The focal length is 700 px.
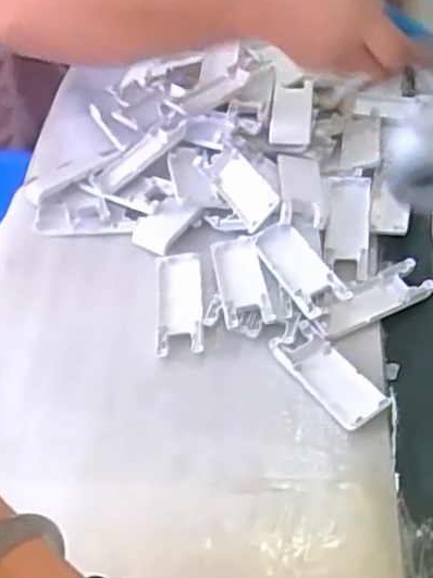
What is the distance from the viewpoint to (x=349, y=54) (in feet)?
1.695

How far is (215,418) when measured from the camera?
0.527 metres

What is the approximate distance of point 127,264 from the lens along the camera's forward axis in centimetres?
65.3

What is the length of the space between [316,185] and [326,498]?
1.048 feet

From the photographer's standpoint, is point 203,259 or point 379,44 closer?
point 379,44

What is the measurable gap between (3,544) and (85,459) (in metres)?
0.223

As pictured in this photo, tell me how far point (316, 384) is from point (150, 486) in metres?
0.146

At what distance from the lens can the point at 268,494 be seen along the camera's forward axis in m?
0.475

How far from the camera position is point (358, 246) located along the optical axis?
0.609m

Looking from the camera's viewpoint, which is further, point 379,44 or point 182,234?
point 182,234

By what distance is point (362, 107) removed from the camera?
766 millimetres

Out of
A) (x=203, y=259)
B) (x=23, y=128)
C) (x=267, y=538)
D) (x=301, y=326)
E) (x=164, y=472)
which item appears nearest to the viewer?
(x=267, y=538)

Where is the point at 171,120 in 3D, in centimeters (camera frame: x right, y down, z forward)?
(-4.3, -16.4, 70.7)

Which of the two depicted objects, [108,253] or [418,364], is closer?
[418,364]

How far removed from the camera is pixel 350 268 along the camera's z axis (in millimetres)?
625

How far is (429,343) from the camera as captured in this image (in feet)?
1.806

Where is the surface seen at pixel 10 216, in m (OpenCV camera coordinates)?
(-0.198, -0.068, 0.699)

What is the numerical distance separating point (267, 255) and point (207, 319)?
0.261ft

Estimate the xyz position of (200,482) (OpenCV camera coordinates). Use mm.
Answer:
(-11, 138, 492)

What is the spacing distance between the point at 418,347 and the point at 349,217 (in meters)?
0.141

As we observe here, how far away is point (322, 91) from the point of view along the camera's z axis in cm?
76.3

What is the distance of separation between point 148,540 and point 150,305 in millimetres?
216

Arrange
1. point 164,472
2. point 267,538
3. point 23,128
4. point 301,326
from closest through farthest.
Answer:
point 267,538
point 164,472
point 301,326
point 23,128
